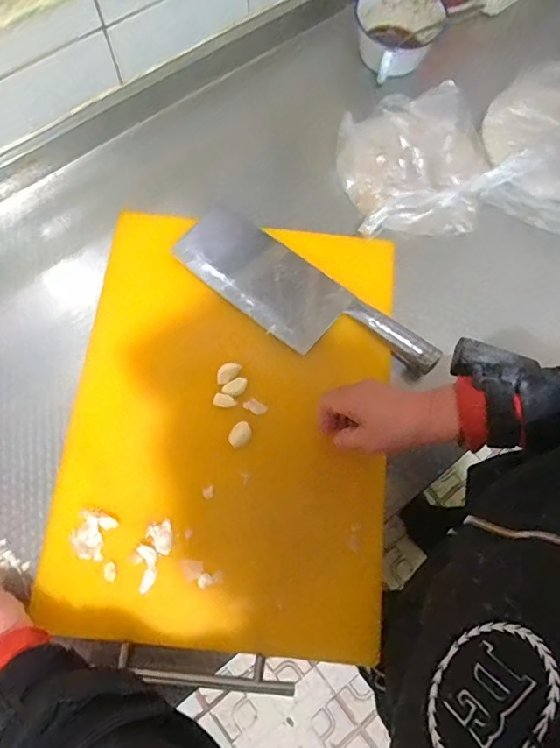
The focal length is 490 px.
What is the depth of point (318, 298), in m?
0.55
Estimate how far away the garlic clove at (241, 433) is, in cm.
51.9
